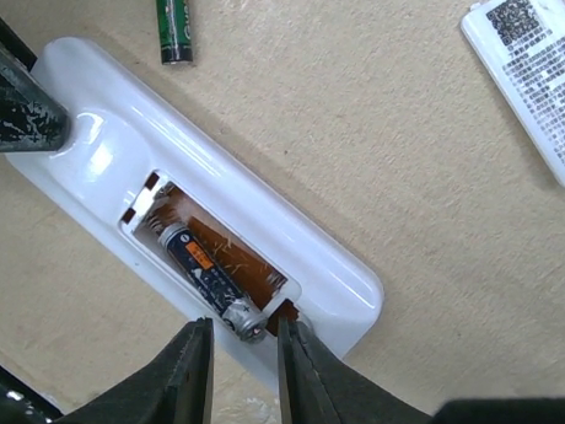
Say which is more distant from the camera: the point at (348, 404) or the point at (41, 26). Answer: point at (41, 26)
Checking: how far is the point at (15, 272) from my camera right now? In m, please. No need to be exact. Leave out the unit. Answer: 0.20
Along the viewing direction, how far away is the point at (205, 237)? In m, please. No need to be exact. Leave out the unit. Answer: 0.16
I'd like to know the distance between the point at (348, 404) and the point at (205, 237). In m, please. No need to be exact. Leave out the unit. Answer: 0.09
